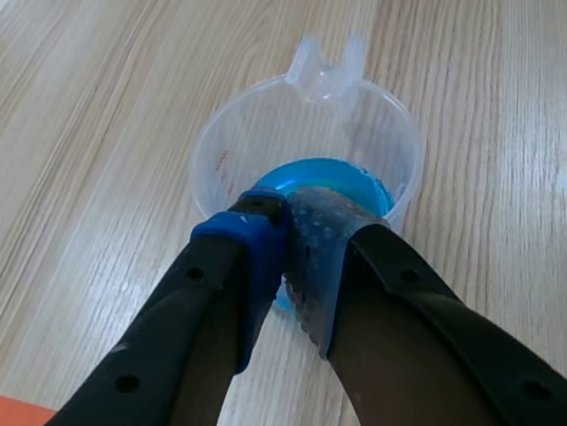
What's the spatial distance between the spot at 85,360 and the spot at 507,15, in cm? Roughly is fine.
They're about 34cm apart.
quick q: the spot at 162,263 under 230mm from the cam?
No.
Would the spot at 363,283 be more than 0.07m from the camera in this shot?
Yes.
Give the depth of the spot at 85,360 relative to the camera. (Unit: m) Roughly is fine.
Looks like 0.28m.
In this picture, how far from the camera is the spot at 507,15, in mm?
It's roughly 380mm from the lens.
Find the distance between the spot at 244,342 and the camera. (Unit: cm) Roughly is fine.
Roughly 11cm from the viewpoint.
